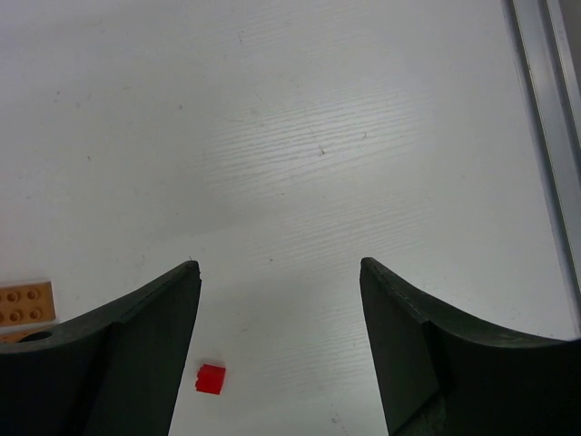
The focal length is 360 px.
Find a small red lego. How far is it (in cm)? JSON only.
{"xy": [211, 376], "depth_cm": 29.1}
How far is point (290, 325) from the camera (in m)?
0.302
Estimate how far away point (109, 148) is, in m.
0.296
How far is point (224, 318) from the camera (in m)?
0.301
